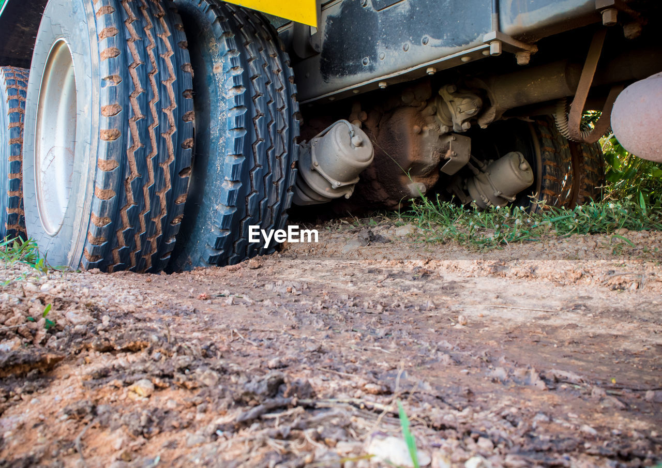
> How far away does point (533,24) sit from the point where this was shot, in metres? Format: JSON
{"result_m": 1.39}
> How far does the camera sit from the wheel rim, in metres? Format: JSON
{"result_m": 1.84}
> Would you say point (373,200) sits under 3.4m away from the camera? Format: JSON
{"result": true}
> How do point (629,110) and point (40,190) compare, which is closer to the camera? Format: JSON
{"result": "point (629,110)"}
